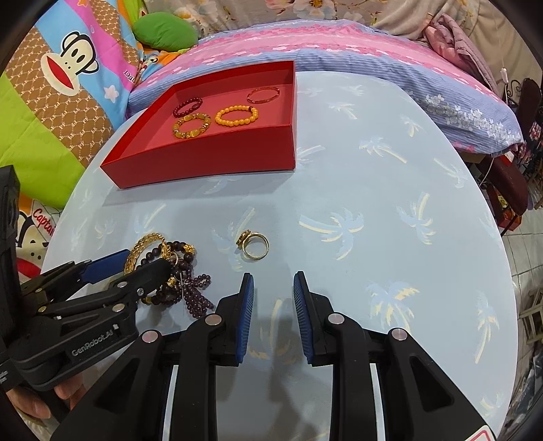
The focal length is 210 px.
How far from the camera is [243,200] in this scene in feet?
0.62

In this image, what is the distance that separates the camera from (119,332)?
7.3 cm

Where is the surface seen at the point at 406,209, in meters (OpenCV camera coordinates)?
(0.117, -0.017, 0.158)

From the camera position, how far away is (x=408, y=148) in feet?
0.64

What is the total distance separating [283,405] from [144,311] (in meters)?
0.13

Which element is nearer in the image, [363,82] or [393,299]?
[393,299]

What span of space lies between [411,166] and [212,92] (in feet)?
1.18

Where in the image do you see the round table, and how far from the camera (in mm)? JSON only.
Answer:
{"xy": [390, 190], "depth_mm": 170}

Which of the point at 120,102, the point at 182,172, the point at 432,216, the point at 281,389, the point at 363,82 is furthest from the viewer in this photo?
the point at 120,102

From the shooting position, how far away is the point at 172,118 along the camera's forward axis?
31.7 centimetres

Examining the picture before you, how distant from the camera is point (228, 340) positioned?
0.07m

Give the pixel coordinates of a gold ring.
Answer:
(255, 246)

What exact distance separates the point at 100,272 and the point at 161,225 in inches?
3.13

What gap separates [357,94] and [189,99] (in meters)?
0.31

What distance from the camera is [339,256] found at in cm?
14.8

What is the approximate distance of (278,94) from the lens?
28.8 cm

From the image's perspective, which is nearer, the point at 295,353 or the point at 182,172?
the point at 295,353

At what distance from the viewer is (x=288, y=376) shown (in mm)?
112

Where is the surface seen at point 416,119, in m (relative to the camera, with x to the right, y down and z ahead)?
(0.212, -0.159, 0.224)
